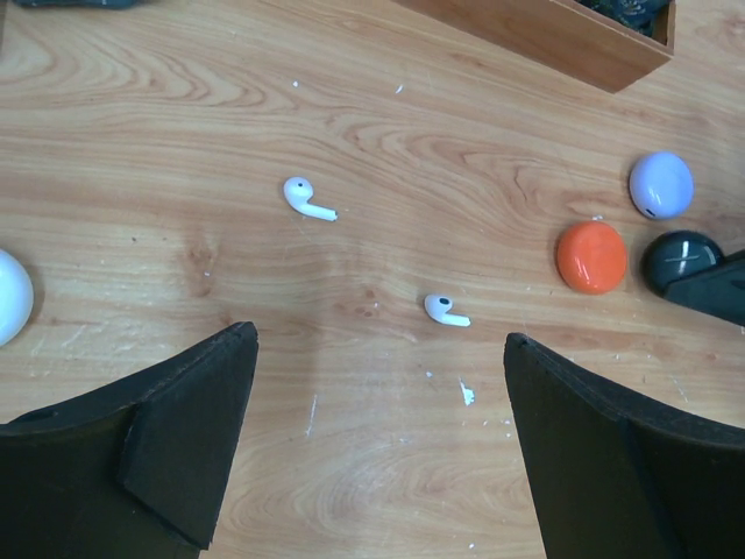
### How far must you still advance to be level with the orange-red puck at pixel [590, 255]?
around 12.1 cm

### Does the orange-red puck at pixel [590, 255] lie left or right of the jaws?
right

